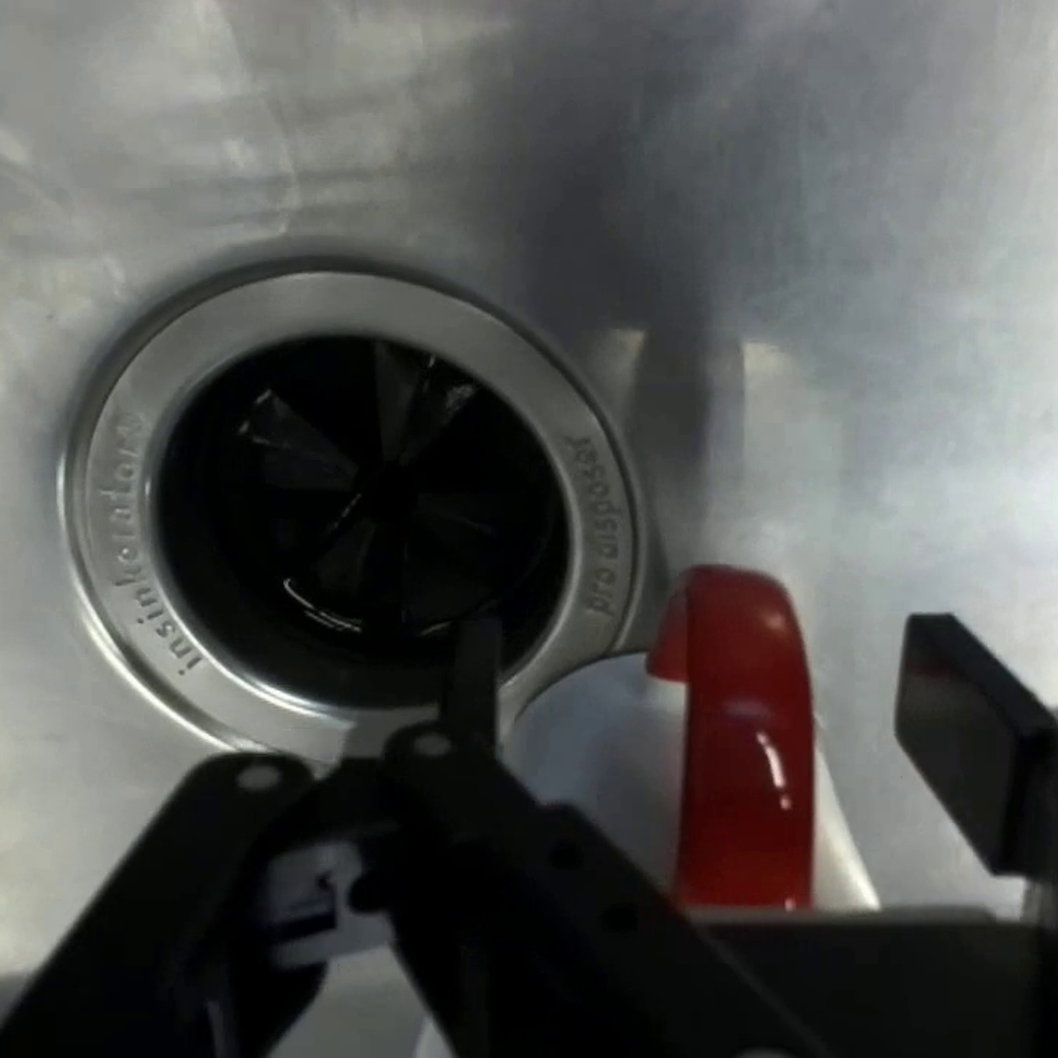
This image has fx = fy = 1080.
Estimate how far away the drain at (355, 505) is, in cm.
22.7
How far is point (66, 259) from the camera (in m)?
0.196
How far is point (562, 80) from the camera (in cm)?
17.6
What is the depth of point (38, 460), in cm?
21.5
